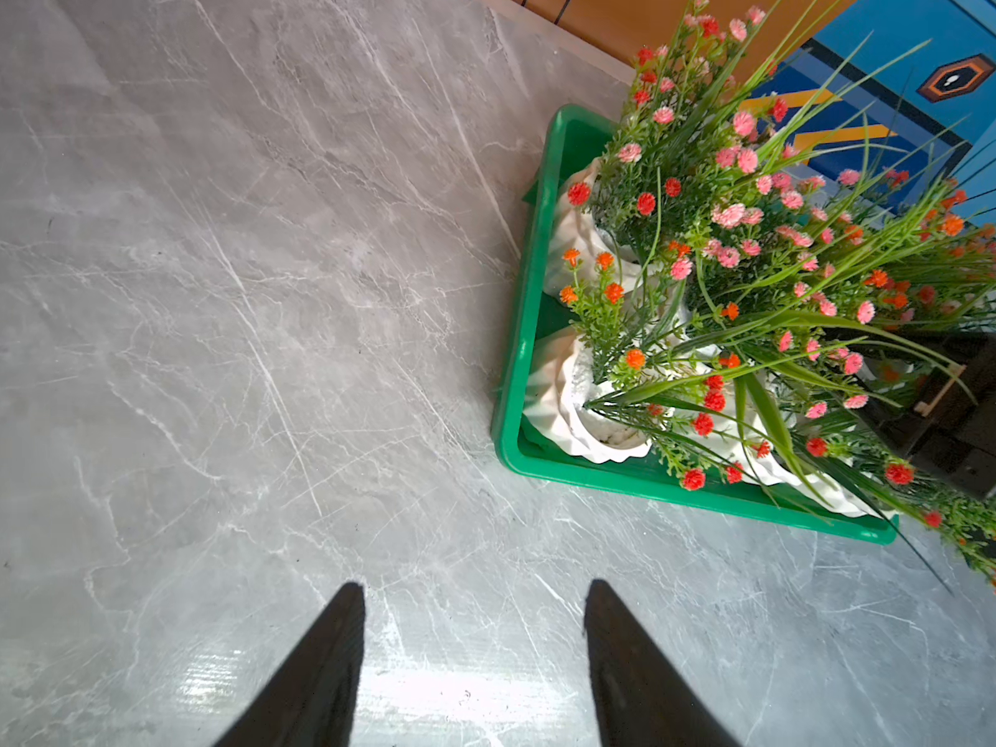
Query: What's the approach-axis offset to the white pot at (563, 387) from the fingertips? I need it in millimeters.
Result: Approximately 159 millimeters.
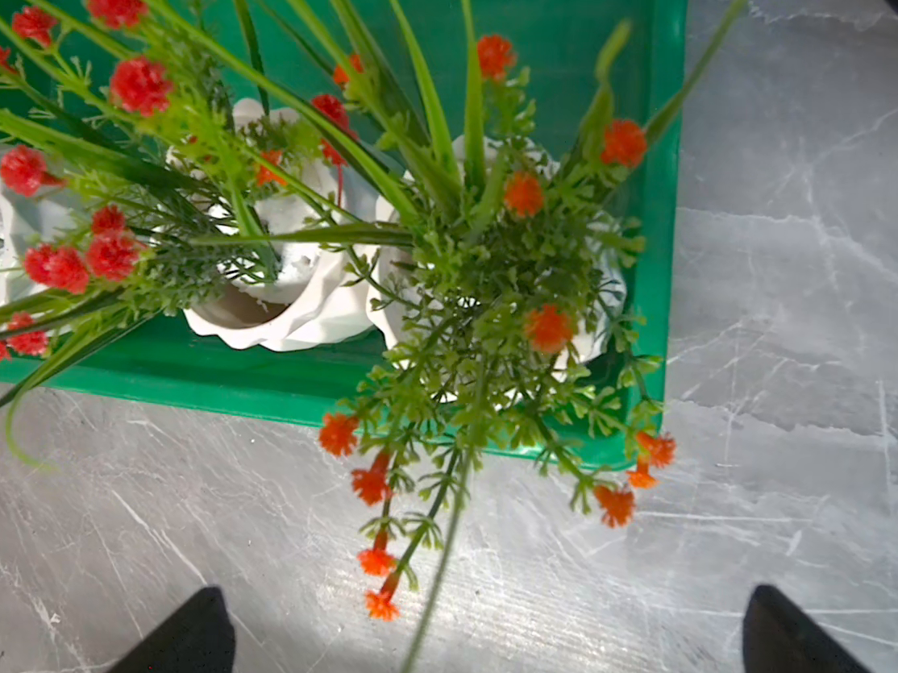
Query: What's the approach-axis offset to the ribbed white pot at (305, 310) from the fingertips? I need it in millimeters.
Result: Approximately 108 millimeters.
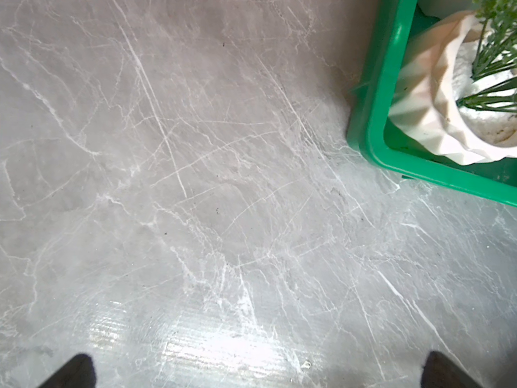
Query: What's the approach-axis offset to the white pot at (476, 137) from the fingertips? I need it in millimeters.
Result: Approximately 114 millimeters.
